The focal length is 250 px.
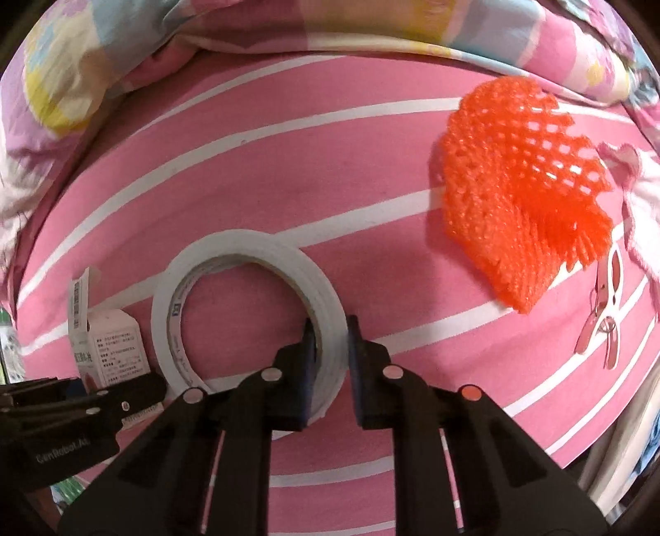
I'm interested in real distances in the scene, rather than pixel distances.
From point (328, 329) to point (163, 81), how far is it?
0.767ft

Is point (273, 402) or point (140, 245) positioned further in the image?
point (140, 245)

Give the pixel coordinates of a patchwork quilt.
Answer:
(288, 24)

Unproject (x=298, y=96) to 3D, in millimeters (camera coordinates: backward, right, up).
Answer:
(-130, -19, 102)

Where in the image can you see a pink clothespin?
[602,325]

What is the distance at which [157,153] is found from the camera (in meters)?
0.13

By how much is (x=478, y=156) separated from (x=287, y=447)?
0.18m

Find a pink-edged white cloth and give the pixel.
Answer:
(648, 198)

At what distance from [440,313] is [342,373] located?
0.05 metres

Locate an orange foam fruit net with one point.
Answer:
(515, 193)

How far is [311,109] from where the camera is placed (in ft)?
0.42

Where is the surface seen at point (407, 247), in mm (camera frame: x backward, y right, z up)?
(-116, 36, 8)

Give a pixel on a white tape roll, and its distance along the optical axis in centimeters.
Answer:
(247, 243), 10.7 centimeters

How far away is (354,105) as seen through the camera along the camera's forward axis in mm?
128

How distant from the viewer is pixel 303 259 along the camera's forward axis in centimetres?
10.7

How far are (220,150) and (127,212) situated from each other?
75 mm

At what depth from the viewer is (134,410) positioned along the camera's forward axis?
0.08m

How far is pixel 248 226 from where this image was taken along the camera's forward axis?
0.392ft

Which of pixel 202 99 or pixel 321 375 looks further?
pixel 202 99

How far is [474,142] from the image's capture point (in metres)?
0.10

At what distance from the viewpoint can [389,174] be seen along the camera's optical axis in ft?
0.40

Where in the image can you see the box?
(115, 342)

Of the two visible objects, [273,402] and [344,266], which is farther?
[344,266]
